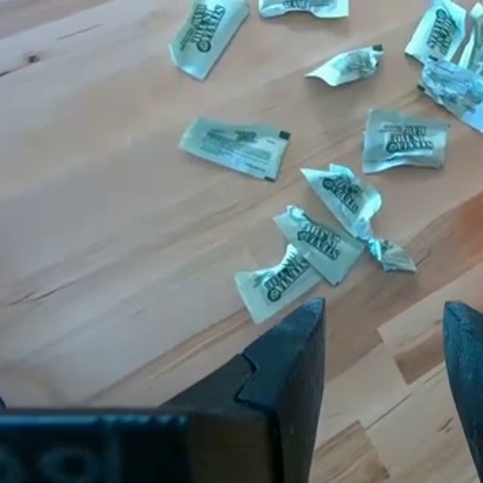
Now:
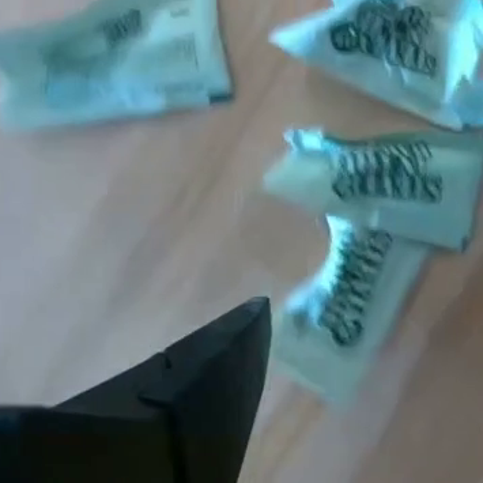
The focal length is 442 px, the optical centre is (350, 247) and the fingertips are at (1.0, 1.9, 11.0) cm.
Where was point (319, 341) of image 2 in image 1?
[261, 292]
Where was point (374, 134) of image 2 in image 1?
[322, 222]
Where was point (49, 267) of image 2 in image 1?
[157, 209]
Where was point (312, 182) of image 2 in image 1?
[290, 227]
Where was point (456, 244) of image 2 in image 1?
[334, 282]
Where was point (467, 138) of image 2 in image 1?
[356, 242]
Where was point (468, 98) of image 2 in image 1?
[361, 226]
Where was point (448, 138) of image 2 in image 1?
[349, 238]
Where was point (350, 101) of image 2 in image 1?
[319, 206]
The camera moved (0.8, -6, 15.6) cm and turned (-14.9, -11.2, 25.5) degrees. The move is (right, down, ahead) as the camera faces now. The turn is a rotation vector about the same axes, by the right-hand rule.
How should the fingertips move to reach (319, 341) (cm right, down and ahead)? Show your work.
Match in image 1: (261, 292)
Lens distortion: small
Corrected for the turn = (261, 292) rotated by (14.9, 11.2, -25.5) degrees = (349, 195)
Parallax in y = 195 - 341 = -146 px
Pixels from centre = 195 - 247 = -52 px
Depth = (focal length * move down - pixels from centre * move ahead) / parallax = (442 * (-6) - (-52) * 15.6) / (-146) = (-2652 - (-811.2)) / (-146) = -1840.8 / (-146) = 12.6 cm
Right of the camera = (x - centre x) * depth / focal length = (319 - 350) * 12.6 / 442 = -0.9 cm
Down from the camera = (y - centre y) * depth / focal length = (341 - 247) * 12.6 / 442 = 2.7 cm
From the fingertips = (right, down, depth) - fingertips = (-0.9, 2.7, 12.6) - (1.0, 1.9, 11.0) = (-1.9, 0.8, 1.6) cm
If I closed now, would that point be between the fingertips? maybe
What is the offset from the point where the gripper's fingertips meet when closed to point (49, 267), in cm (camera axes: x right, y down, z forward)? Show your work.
Match in image 1: (157, 209)
Lens distortion: small
Corrected for the turn = (157, 209) rotated by (14.9, 11.2, -25.5) degrees = (224, 166)
Parallax in x = 224 - 49 = 175 px
Pixels from centre = 224 - 350 = -126 px
Depth = (focal length * move right - pixels from centre * move ahead) / parallax = (442 * 0.8 - (-126) * 15.6) / 175 = (353.6 - (-1965.6)) / 175 = 2319.2 / 175 = 13.3 cm
Right of the camera = (x - centre x) * depth / focal length = (49 - 350) * 13.3 / 442 = -9.1 cm
Down from the camera = (y - centre y) * depth / focal length = (267 - 247) * 13.3 / 442 = 0.6 cm
From the fingertips = (right, down, depth) - fingertips = (-9.1, 0.6, 13.3) - (1.0, 1.9, 11.0) = (-10.1, -1.3, 2.3) cm
If I closed now, would that point be between the fingertips? no
